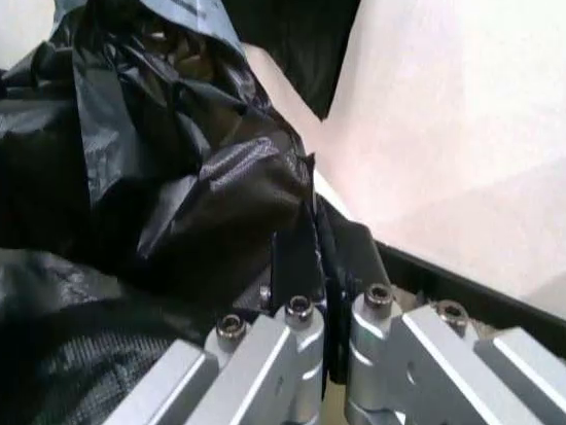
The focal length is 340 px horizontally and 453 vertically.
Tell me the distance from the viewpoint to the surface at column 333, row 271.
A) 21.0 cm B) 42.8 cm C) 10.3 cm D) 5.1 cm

C

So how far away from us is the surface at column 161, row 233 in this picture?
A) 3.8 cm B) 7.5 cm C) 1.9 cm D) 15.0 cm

D

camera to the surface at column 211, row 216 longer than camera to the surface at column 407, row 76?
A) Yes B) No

B

